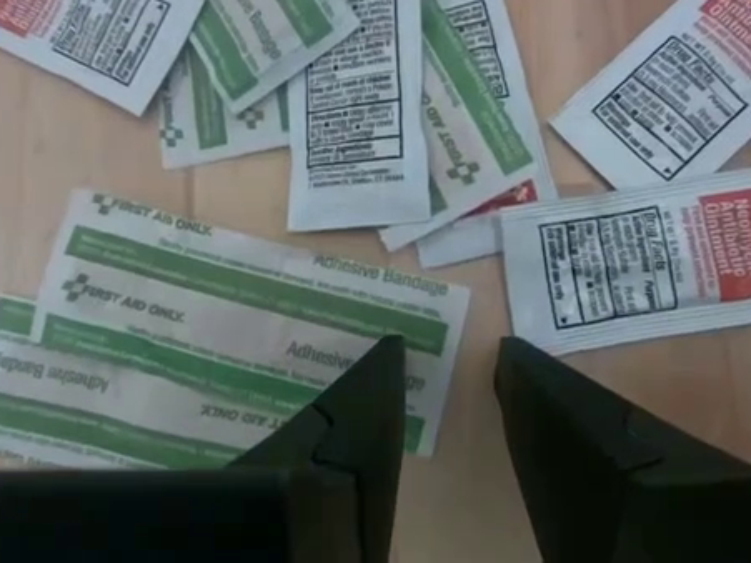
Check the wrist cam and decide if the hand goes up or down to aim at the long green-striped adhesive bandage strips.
up

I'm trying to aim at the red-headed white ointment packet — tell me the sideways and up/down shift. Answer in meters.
right: 0.039 m / up: 0.022 m

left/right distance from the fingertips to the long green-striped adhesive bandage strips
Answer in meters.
left: 0.042 m

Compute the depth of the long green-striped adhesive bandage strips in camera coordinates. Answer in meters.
about 0.108 m

